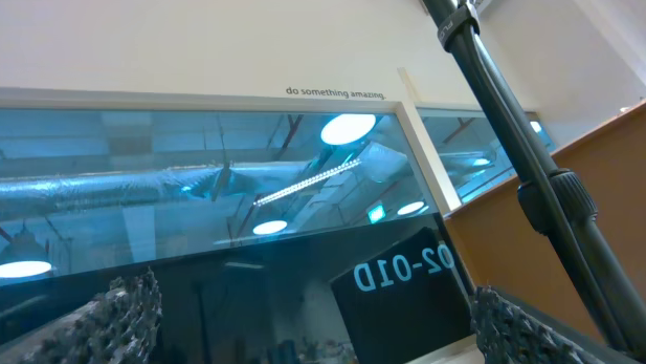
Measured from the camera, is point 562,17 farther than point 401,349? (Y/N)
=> Y
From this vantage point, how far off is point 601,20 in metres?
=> 1.73
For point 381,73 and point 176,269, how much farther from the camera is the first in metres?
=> 0.64
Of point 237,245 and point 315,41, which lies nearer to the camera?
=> point 237,245
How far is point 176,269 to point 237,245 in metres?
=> 0.19
